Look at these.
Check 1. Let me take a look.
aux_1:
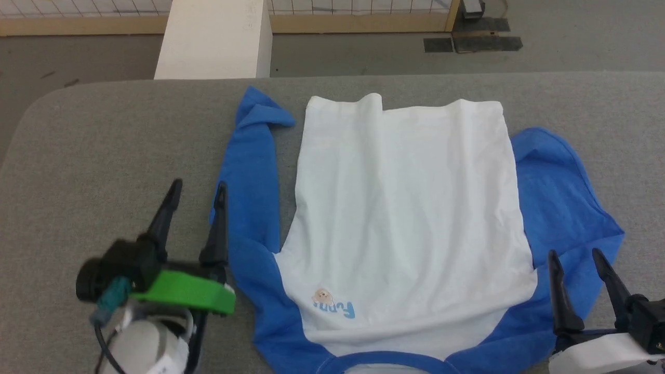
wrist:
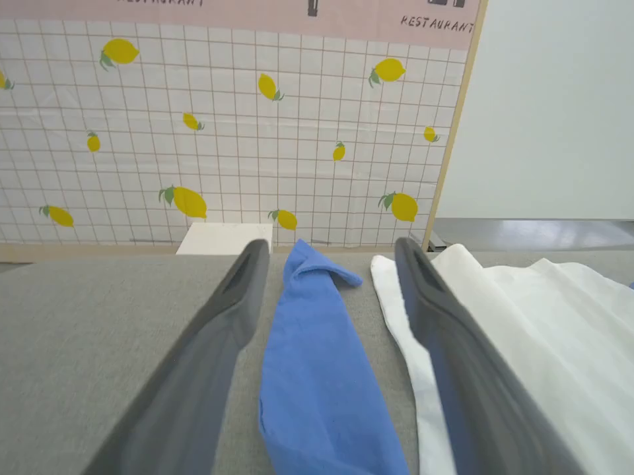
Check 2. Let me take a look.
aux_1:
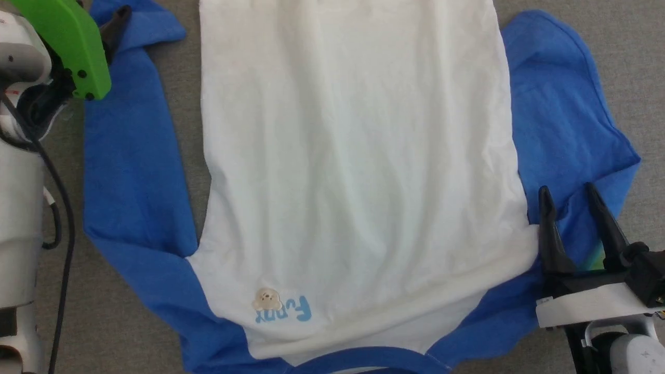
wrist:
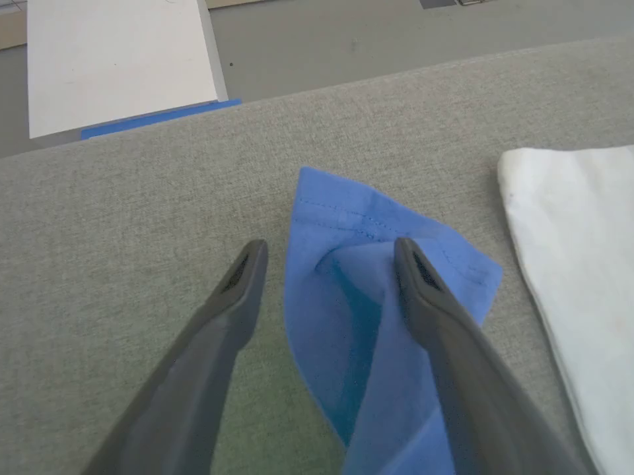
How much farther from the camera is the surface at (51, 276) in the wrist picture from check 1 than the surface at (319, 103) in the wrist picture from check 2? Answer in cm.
19.8 centimetres
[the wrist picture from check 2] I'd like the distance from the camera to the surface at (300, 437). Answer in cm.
11.3 centimetres
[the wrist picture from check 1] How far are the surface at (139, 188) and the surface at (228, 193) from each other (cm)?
22.7 centimetres
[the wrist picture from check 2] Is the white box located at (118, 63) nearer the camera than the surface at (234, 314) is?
no
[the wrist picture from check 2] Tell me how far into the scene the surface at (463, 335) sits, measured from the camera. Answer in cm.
7.0 centimetres
